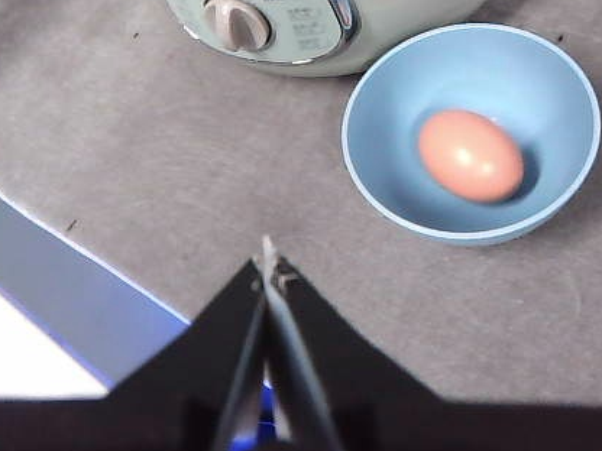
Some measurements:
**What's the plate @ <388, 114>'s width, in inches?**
Looks like 4.8 in.

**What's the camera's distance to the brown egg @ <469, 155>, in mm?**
Approximately 330 mm.

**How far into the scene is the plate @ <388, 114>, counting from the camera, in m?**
0.364 m from the camera.

